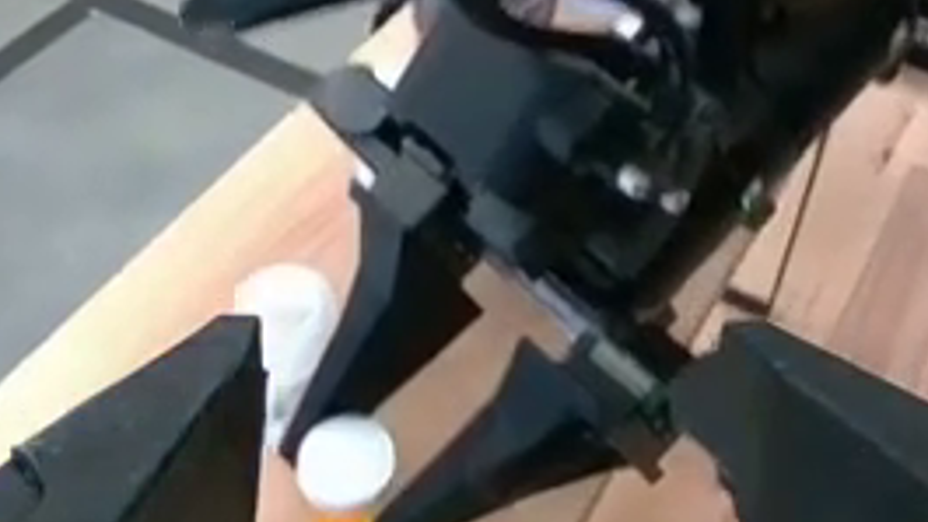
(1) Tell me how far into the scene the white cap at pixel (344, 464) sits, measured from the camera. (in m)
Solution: Depth: 0.304 metres.
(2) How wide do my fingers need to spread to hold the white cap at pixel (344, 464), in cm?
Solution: Just about 2.6 centimetres.
